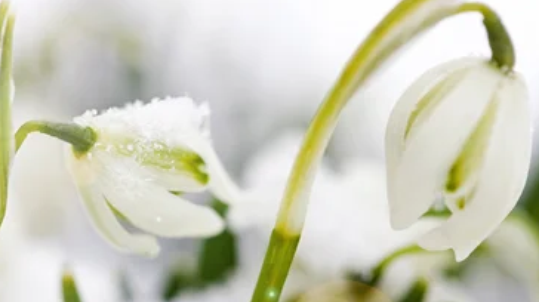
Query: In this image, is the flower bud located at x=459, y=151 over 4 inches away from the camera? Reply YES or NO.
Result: YES
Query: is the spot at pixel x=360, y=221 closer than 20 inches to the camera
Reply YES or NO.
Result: YES
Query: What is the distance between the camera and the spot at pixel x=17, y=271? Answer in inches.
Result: About 8.4 inches from the camera.
